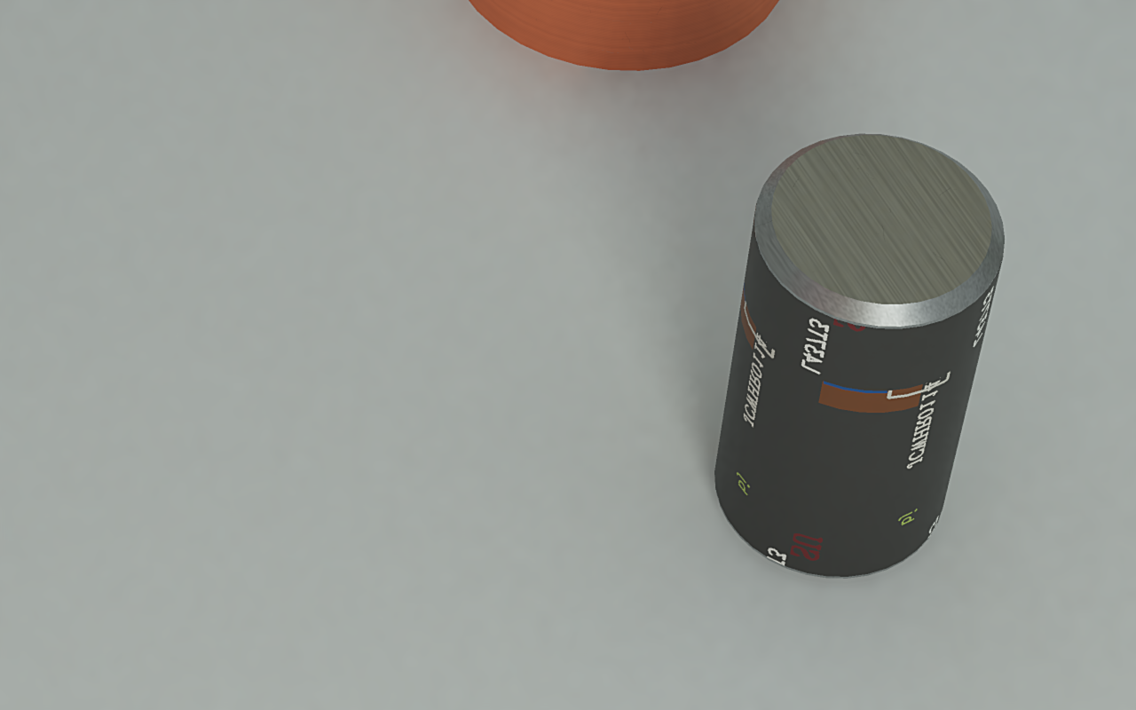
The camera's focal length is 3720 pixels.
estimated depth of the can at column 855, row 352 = 966 mm
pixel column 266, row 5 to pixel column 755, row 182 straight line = 166 mm
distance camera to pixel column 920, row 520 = 1040 mm
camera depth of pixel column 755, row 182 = 1141 mm
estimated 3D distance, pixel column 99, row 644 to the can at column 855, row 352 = 226 mm
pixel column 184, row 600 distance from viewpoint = 1033 mm
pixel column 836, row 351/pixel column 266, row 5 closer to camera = pixel column 836, row 351
